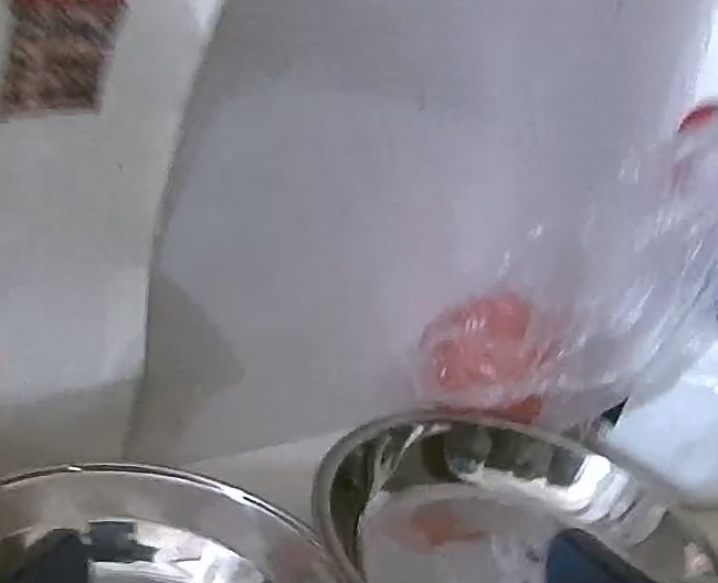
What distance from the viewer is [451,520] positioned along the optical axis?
0.316 m

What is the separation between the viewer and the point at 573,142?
43.0 cm

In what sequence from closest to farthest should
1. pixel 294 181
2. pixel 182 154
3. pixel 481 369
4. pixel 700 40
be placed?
pixel 182 154 → pixel 294 181 → pixel 481 369 → pixel 700 40

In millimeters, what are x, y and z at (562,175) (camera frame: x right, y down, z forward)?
(110, -63, 436)

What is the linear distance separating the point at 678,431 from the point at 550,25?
206 mm

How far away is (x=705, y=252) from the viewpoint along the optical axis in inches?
12.50

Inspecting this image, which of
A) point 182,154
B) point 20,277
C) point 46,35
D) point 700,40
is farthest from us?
point 700,40

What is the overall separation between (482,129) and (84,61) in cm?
19.6

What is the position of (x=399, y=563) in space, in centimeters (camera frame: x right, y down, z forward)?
(1.5, 9.7, 28.5)

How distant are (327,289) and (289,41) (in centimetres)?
11.4

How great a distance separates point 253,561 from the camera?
26.9 centimetres

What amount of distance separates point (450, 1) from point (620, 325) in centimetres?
15.3

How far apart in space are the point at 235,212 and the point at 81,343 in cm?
7.7

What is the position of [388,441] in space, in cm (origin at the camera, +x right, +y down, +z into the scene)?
(1.2, 6.2, 33.9)

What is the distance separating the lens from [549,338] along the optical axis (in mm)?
364

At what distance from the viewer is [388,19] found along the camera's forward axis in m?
0.318

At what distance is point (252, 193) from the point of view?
316 millimetres

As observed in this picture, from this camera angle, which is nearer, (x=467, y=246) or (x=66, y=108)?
(x=66, y=108)

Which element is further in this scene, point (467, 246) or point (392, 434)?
point (467, 246)

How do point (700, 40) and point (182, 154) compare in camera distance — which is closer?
point (182, 154)

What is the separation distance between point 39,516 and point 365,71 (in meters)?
0.210

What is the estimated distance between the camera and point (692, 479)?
386 millimetres

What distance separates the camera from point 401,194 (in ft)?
1.201
